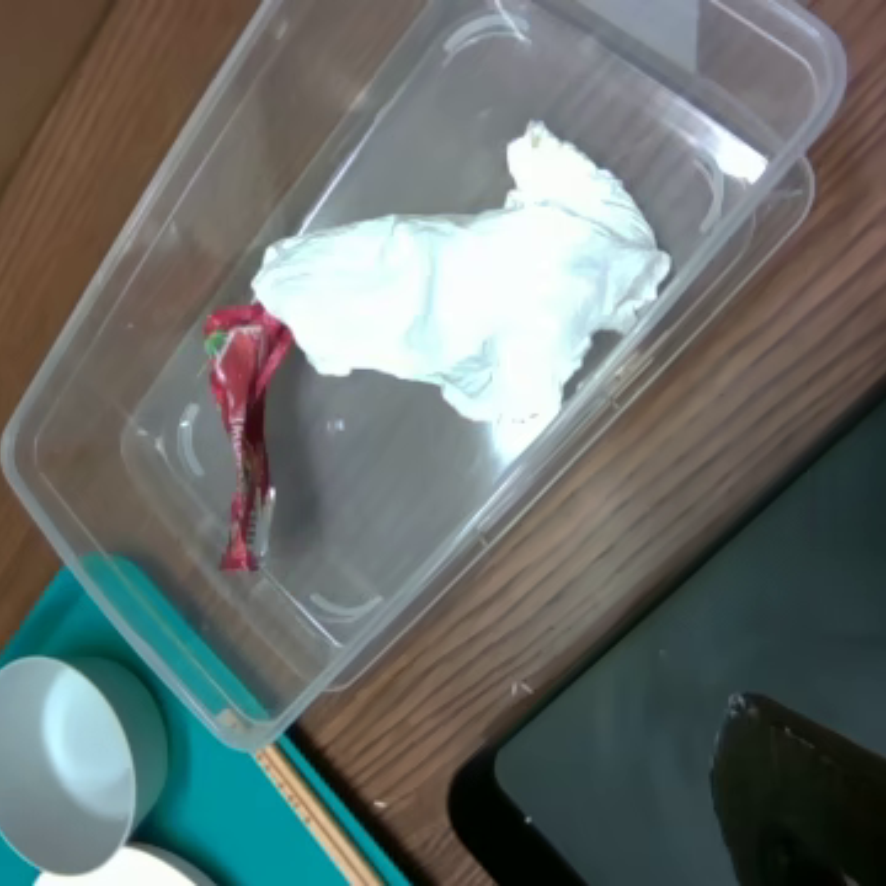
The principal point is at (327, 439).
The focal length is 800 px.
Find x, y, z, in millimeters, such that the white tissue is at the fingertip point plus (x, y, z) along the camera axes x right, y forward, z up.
(56, 242, 92)
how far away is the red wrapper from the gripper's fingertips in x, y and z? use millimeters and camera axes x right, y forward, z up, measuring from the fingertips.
(-41, 303, 88)
